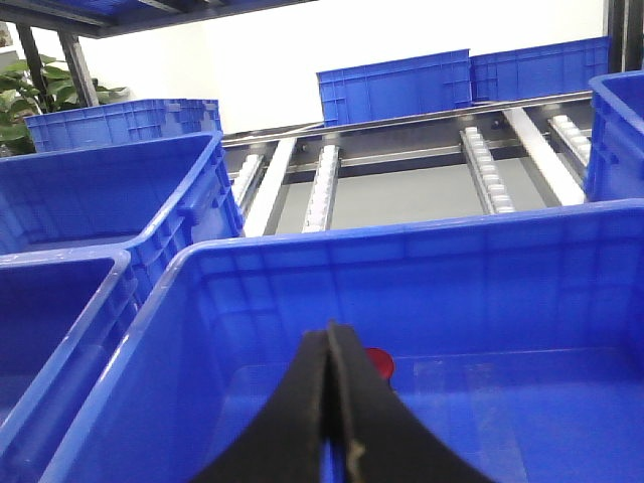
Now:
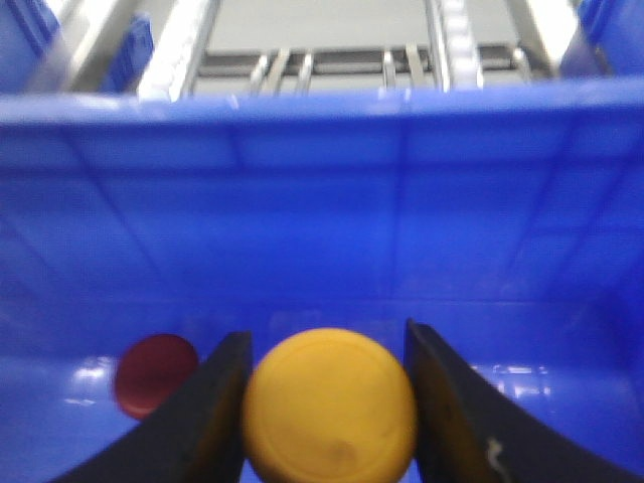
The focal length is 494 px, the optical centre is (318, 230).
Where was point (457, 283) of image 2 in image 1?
[526, 333]
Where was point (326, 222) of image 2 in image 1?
[447, 290]
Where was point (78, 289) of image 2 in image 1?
[294, 351]
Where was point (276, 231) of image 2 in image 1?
[418, 298]
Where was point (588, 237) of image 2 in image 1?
[595, 293]
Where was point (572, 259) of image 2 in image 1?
[591, 310]
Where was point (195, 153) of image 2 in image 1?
[384, 251]
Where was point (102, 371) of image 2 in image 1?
hidden
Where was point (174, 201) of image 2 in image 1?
[368, 281]
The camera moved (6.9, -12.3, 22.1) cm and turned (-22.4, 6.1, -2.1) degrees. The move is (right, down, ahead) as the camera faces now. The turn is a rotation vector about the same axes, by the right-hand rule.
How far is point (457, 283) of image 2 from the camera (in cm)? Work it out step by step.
Match in image 1: (526, 333)
Lens distortion: small
With the camera's turn undone = (526, 333) rotated by (22.4, -6.1, 2.1) degrees = (465, 143)
Parallax in y = 143 − 283 = -140 px
Pixels from centre = 143 − 230 = -87 px
Depth = (focal length × move down − pixels from centre × move ahead) / parallax = (494 × (-12.3) − (-87) × 22.1) / (-140) = (-6076.2 − (-1922.7)) / (-140) = -4153.5 / (-140) = 29.7 cm
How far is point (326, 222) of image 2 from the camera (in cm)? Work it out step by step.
Match in image 1: (447, 290)
Lens distortion: small
With the camera's turn undone = (447, 290) rotated by (22.4, -6.1, 2.1) degrees = (396, 98)
Parallax in y = 98 − 222 = -124 px
Pixels from centre = 98 − 230 = -132 px
Depth = (focal length × move down − pixels from centre × move ahead) / parallax = (494 × (-12.3) − (-132) × 22.1) / (-124) = (-6076.2 − (-2917.2)) / (-124) = -3159 / (-124) = 25.5 cm
